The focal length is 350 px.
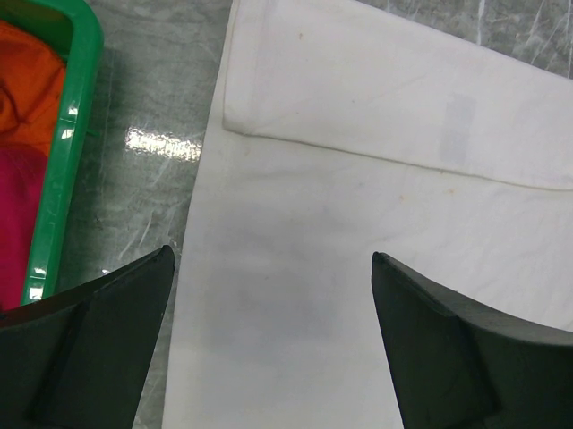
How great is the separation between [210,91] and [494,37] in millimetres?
257

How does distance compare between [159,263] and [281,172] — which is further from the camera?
[281,172]

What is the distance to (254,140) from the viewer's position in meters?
0.260

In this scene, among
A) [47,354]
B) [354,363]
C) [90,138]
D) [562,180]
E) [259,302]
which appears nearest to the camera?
[47,354]

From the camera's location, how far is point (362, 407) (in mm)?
305

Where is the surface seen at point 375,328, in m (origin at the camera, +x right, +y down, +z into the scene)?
(0.078, 0.097, 0.301)

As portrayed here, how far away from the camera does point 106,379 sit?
0.095 meters

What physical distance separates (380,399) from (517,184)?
23.3 centimetres

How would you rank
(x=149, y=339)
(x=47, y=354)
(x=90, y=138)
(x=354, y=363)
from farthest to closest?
1. (x=354, y=363)
2. (x=90, y=138)
3. (x=149, y=339)
4. (x=47, y=354)

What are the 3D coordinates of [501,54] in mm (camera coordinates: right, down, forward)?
(191, -143, 306)

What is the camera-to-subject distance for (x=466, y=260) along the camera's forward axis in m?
0.319

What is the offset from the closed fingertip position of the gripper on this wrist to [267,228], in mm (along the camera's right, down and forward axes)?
(-8, -9, 119)

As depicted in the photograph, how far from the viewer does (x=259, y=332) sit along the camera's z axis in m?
0.274

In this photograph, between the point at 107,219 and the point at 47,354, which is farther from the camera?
the point at 107,219

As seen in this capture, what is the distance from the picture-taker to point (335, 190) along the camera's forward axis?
0.920ft

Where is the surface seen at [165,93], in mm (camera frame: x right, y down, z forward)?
(-84, -86, 243)

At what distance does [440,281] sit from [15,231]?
0.316m

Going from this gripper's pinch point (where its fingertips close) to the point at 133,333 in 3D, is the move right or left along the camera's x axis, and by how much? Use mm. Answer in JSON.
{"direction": "left", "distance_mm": 43}

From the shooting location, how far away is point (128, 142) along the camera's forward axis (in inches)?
9.45

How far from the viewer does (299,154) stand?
0.270 meters

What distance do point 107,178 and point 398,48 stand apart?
243mm

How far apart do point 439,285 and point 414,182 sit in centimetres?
21.0

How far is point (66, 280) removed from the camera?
23.8 centimetres

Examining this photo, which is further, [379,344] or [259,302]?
[379,344]

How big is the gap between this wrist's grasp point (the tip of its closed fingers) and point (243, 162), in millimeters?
127

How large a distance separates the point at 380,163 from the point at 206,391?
22.7 centimetres

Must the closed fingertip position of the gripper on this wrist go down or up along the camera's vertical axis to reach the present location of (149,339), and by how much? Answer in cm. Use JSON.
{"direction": "down", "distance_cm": 2.6}
